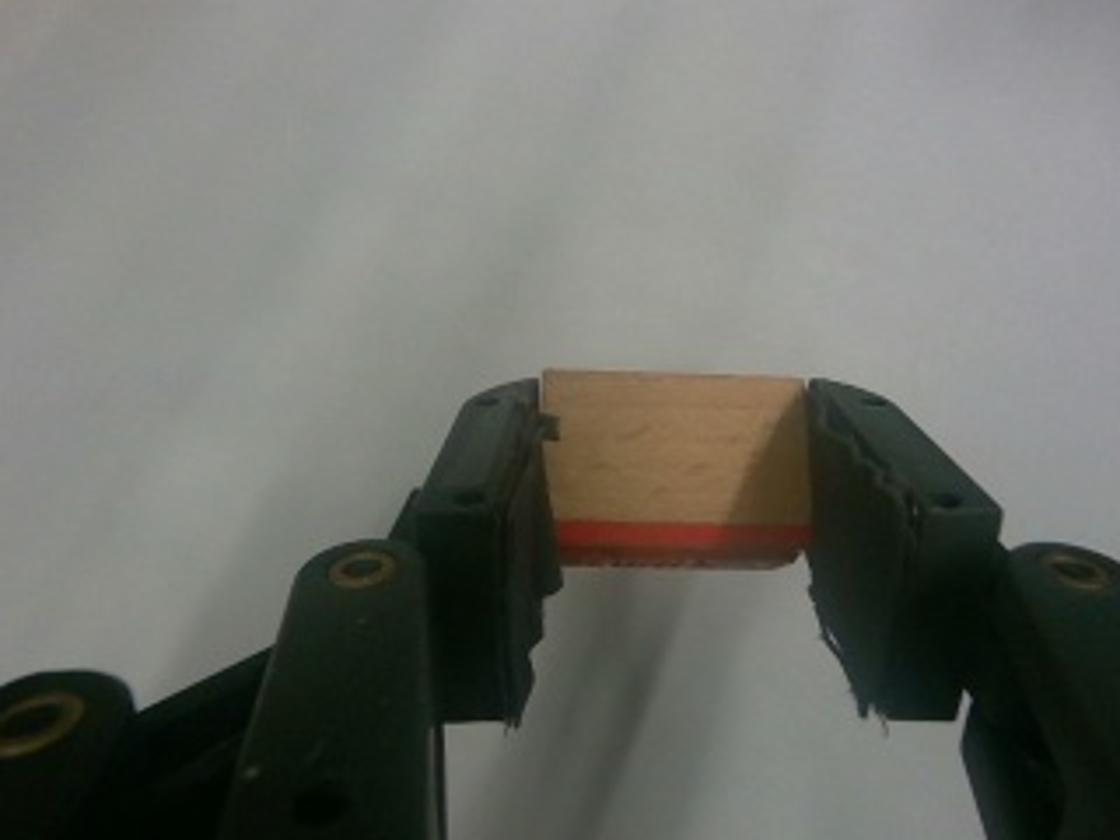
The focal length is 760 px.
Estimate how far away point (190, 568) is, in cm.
14.1
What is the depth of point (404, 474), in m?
0.149
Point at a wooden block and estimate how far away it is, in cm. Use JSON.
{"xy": [677, 460], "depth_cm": 9.7}
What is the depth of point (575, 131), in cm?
17.8
